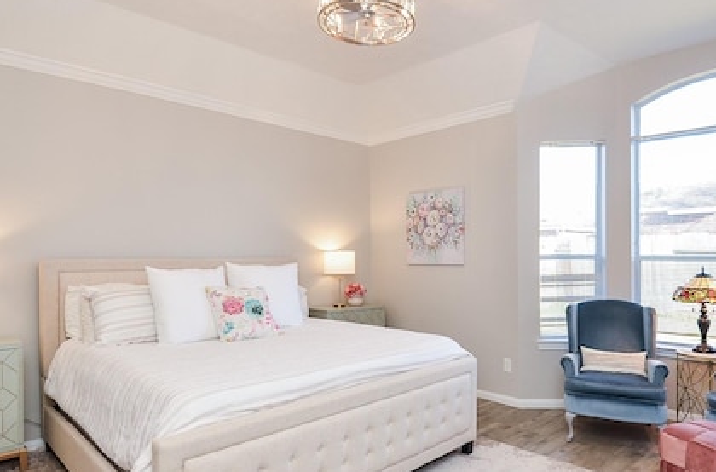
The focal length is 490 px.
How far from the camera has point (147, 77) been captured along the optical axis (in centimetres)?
387

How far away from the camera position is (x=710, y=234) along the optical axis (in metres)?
3.58

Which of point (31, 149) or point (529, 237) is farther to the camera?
point (529, 237)

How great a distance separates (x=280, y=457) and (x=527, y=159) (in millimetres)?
3160

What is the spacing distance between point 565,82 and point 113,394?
3.97 m

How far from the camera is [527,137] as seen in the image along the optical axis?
4.10 metres

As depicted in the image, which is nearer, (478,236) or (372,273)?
(478,236)

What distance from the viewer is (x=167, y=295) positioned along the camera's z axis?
3.13 m

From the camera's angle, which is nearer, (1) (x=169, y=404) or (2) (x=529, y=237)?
(1) (x=169, y=404)

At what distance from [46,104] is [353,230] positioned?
2742 millimetres

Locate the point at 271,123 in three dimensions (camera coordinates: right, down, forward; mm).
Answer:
(-760, -999, 4605)

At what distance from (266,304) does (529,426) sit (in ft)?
6.99

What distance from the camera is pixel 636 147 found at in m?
3.97

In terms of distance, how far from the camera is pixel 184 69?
13.0 ft

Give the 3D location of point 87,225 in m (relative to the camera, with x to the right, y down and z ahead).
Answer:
(-1.88, -0.05, 3.61)

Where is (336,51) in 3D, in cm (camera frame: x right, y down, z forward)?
(-15, -146, 410)

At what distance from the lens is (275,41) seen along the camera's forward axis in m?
3.95

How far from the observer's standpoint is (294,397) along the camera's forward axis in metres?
2.13

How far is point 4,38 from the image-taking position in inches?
130

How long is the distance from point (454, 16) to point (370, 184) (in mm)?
2193

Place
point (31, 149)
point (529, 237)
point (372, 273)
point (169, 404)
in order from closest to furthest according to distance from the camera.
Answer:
point (169, 404) → point (31, 149) → point (529, 237) → point (372, 273)

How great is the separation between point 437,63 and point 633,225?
2.10 m

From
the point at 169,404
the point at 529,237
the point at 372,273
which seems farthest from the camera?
the point at 372,273
